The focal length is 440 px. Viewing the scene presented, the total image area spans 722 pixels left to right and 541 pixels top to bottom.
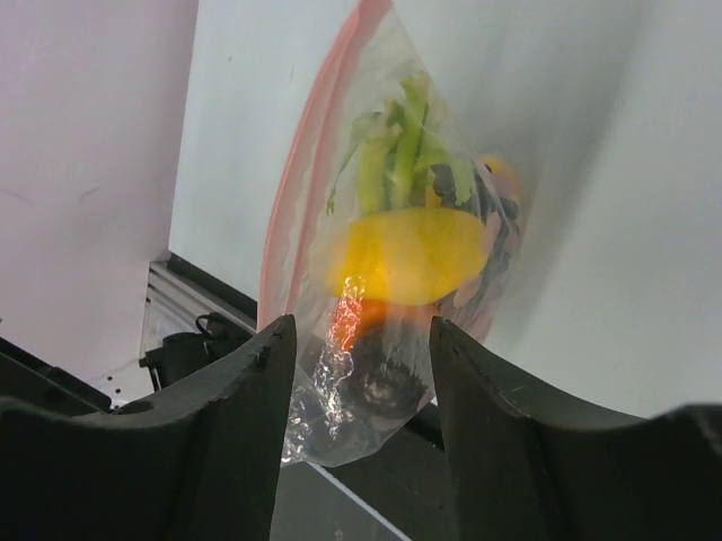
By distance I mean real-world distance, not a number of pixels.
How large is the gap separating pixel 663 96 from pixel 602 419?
0.369m

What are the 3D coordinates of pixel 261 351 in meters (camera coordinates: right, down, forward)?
(-0.024, 0.020, 0.107)

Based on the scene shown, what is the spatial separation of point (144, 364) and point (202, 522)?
1.706ft

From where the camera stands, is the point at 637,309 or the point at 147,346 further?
the point at 147,346

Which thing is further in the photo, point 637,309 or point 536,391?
point 637,309

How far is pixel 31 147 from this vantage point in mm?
642

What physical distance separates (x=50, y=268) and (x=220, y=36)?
18.19 inches

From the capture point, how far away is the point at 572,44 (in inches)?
14.49

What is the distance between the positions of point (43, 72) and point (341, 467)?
27.20 inches

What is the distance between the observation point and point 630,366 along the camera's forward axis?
14.04 inches

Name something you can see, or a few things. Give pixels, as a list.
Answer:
- green stalk [402,158]

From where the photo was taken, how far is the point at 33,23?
0.603 metres

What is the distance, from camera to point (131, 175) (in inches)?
30.05

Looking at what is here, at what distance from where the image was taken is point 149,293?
841 mm

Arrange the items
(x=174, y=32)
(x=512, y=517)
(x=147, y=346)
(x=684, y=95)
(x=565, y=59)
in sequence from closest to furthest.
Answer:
(x=512, y=517), (x=684, y=95), (x=565, y=59), (x=174, y=32), (x=147, y=346)

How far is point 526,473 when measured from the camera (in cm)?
5.9

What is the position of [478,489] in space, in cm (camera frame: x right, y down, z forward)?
(2.3, 4.3, 8.4)

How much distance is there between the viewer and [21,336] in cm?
71.2
